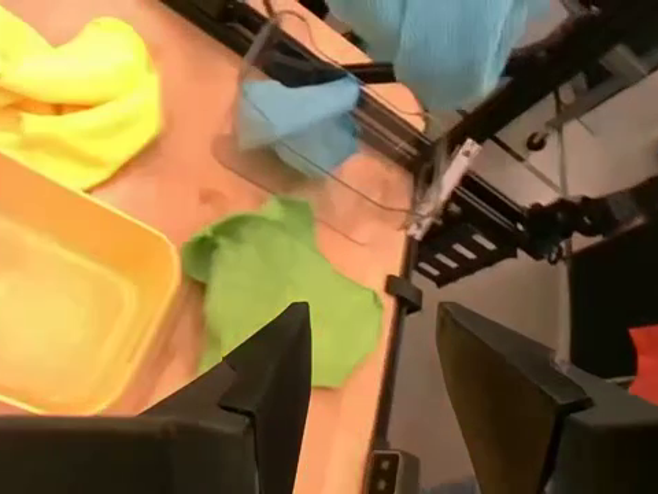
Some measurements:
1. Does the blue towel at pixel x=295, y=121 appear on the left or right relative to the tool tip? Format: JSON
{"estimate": "left"}
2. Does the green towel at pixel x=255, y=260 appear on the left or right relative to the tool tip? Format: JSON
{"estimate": "left"}
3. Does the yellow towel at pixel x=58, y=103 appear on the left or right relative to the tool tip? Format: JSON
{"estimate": "left"}
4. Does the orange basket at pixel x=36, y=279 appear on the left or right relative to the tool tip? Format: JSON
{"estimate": "left"}
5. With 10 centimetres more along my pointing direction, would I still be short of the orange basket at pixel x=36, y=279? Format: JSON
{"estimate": true}
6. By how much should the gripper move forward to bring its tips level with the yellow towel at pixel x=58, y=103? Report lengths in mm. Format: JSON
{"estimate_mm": 312}
